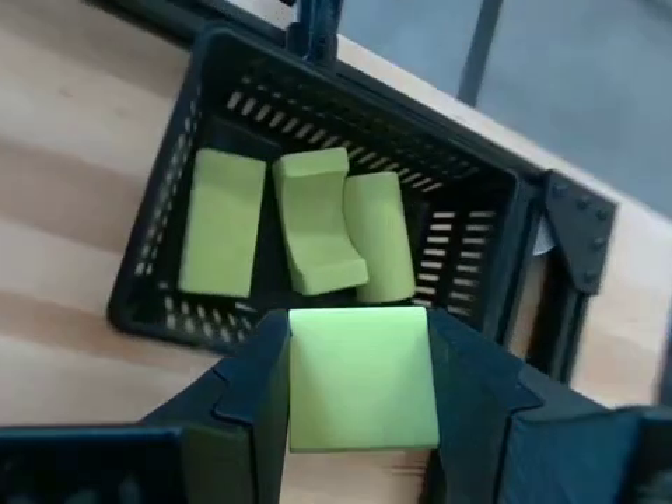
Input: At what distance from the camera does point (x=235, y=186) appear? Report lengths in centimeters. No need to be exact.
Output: 20 centimeters
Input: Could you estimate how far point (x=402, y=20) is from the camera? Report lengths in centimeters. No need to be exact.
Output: 119 centimeters
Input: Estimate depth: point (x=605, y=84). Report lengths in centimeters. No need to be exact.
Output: 151 centimeters
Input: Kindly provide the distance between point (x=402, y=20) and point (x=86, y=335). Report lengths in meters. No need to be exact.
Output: 1.22 meters
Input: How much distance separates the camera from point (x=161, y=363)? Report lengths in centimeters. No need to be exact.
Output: 20 centimeters
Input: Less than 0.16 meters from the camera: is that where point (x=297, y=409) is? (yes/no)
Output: yes
